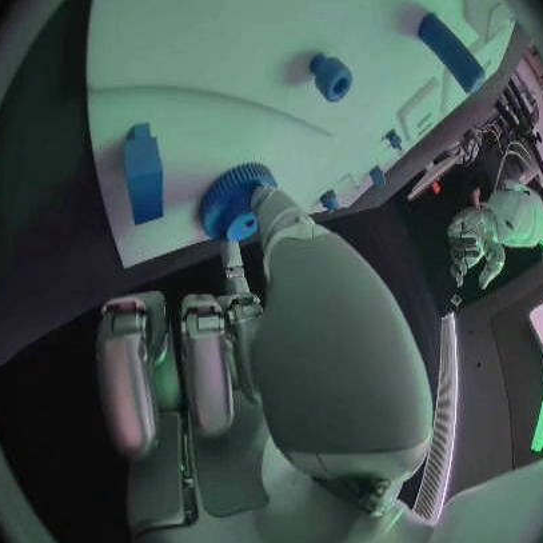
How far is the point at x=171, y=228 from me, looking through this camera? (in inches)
4 inches
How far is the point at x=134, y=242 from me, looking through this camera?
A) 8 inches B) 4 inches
B)
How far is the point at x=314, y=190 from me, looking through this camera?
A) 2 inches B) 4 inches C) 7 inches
C)
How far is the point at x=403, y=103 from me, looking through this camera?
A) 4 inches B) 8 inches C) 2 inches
A)
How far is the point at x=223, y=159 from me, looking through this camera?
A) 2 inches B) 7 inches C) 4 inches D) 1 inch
C)
